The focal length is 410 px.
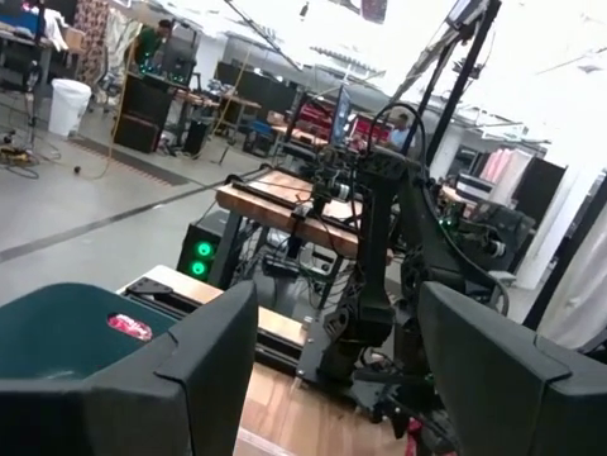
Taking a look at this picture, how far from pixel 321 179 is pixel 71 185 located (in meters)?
2.766

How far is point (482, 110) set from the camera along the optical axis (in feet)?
16.528

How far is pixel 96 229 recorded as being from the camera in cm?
290.6

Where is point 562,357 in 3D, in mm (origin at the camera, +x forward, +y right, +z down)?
(66, 42, 21)

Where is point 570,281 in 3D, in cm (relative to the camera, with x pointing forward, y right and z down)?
(338.1, 224.0, 45.1)

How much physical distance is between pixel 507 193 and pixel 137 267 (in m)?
3.970

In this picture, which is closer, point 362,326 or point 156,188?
point 362,326

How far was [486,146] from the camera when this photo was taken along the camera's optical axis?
516.0 cm

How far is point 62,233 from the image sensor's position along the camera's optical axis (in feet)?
8.859

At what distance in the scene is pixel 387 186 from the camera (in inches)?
26.32

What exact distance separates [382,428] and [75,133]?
536.9cm

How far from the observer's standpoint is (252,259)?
2725 mm

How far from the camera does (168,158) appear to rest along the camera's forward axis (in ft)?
17.889

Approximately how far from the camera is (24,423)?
0.034 metres

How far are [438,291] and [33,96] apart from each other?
17.867 ft

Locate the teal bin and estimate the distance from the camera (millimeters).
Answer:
(19, 332), 435 millimeters

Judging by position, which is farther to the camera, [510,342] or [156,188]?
[156,188]

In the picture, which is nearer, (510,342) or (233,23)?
(510,342)
